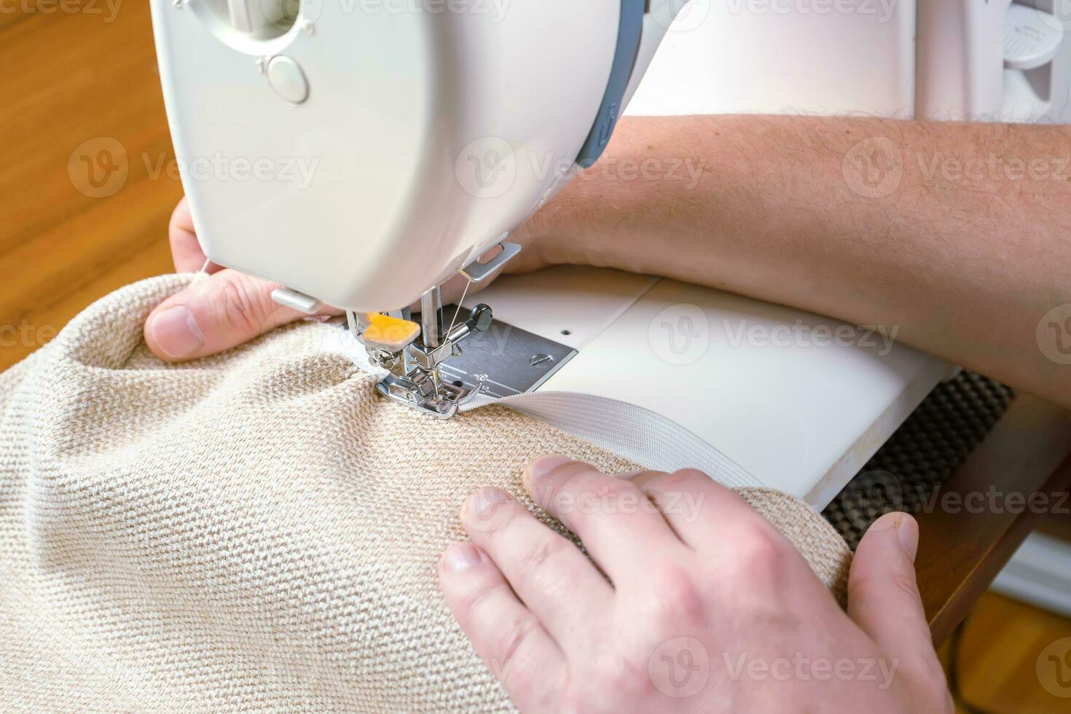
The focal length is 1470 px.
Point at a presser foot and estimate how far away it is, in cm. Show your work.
Position in the image: (428, 393)
Edges: (376, 385), (474, 397)
Apparent span = sqrt((474 - 376)^2 + (397 - 385)^2) = 99 px
Actual span ≈ 3.4 cm
Distance from the camera = focal length * actual span / apparent span = 1470 * 3.4 / 99 = 50.5 cm
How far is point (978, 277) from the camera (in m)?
0.542
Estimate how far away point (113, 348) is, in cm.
53.4
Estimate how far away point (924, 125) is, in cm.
56.9
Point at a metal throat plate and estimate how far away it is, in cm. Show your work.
Position in the image: (503, 358)
Edges: (412, 318), (565, 363)
Apparent span = sqrt((565 - 412)^2 + (363 - 318)^2) = 159 px
Actual span ≈ 5.8 cm
Distance from the camera = focal length * actual span / apparent span = 1470 * 5.8 / 159 = 53.6 cm
